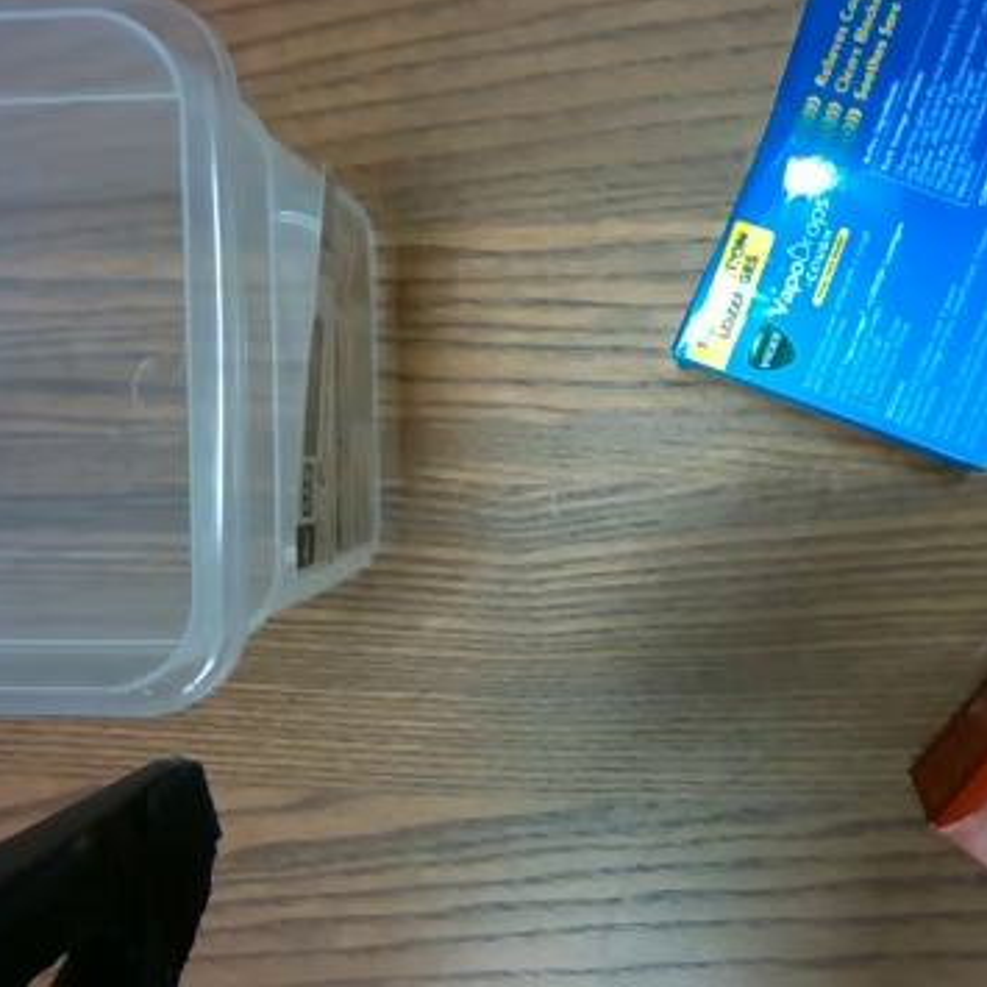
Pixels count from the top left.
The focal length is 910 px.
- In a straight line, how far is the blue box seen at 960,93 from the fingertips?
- The blue box seen at 960,93 lies roughly 0.187 metres from the fingertips.
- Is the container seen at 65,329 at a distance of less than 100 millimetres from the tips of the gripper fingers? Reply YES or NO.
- NO
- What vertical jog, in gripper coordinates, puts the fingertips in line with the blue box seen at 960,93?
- In the end effector's frame, the vertical correction needed to align with the blue box seen at 960,93 is 0.067 metres up.
